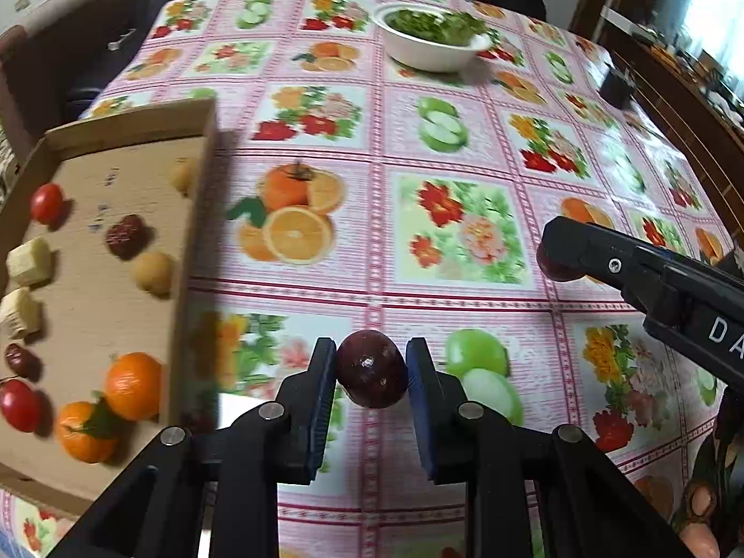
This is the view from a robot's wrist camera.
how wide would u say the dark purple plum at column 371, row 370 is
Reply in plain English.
roughly 0.024 m
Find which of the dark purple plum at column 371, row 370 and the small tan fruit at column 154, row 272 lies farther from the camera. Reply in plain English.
The small tan fruit, by depth.
